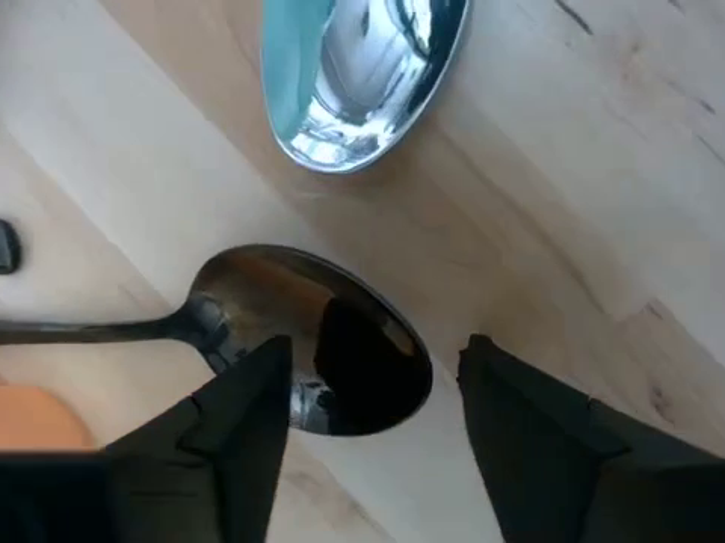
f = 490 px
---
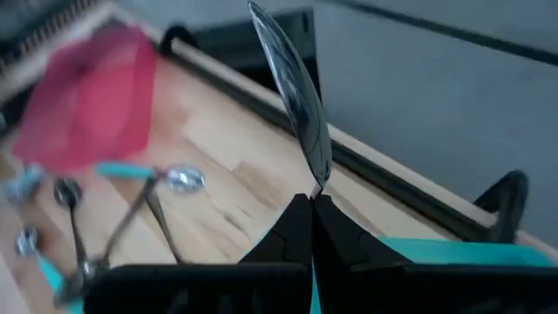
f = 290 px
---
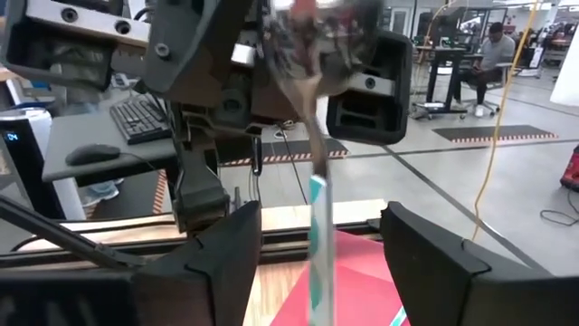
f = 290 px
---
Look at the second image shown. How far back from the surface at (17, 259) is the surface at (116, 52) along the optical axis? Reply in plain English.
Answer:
By about 15.8 centimetres.
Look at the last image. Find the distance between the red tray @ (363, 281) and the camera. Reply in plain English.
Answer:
I'd estimate 49.2 centimetres.
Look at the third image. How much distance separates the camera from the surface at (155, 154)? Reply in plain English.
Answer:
The depth is 81.5 centimetres.
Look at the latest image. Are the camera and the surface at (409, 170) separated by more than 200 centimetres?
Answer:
yes
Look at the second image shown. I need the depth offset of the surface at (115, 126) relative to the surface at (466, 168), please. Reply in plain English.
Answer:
Close to -66.7 centimetres.
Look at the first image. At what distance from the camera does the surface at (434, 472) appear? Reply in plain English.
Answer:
It's 12.2 centimetres away.
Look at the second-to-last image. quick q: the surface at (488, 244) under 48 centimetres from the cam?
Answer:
yes
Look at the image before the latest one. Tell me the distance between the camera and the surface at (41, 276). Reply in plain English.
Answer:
Somewhere near 39.3 centimetres.
